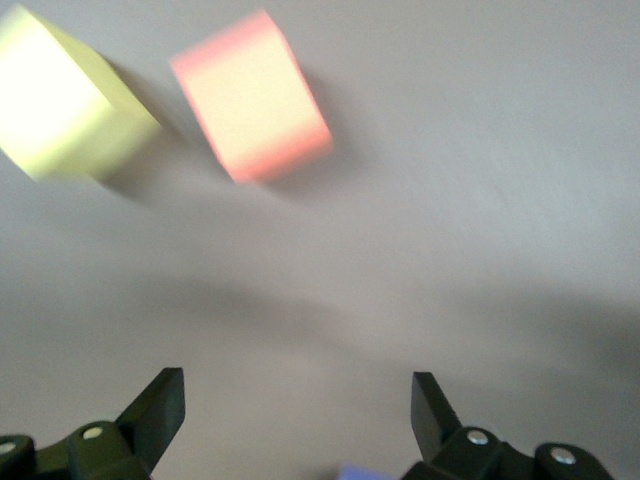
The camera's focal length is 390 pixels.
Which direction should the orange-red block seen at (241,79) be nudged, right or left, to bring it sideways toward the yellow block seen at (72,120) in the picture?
left
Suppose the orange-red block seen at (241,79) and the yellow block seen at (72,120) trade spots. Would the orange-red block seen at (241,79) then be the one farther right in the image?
no
